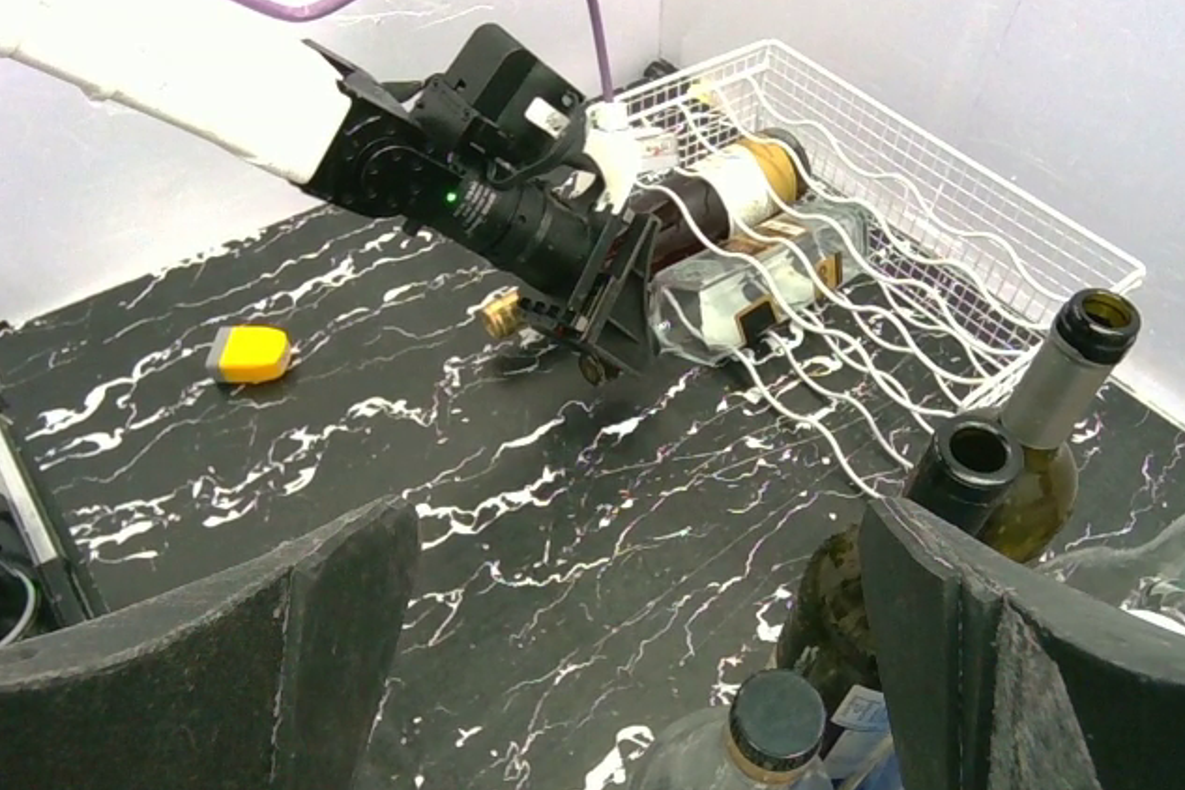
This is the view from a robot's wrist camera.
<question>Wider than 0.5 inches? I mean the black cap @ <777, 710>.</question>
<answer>yes</answer>
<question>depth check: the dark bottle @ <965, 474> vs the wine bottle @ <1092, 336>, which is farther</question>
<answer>the wine bottle</answer>
